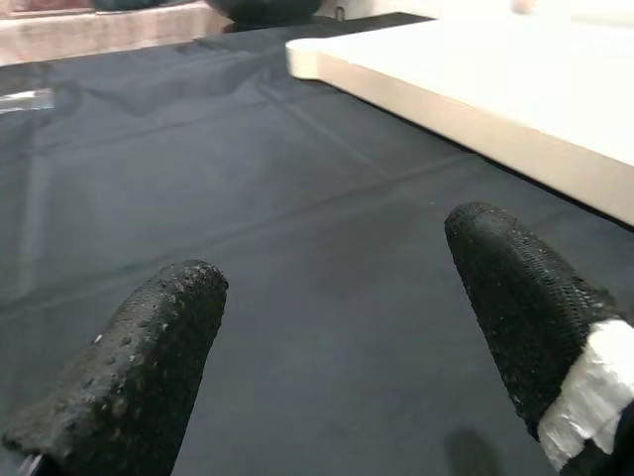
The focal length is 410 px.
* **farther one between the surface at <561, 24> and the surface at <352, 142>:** surface at <561, 24>
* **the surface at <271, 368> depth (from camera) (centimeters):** 19.3
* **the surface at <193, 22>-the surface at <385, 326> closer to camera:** surface at <385, 326>
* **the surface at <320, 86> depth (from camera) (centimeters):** 48.8
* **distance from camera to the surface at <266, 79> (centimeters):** 49.9
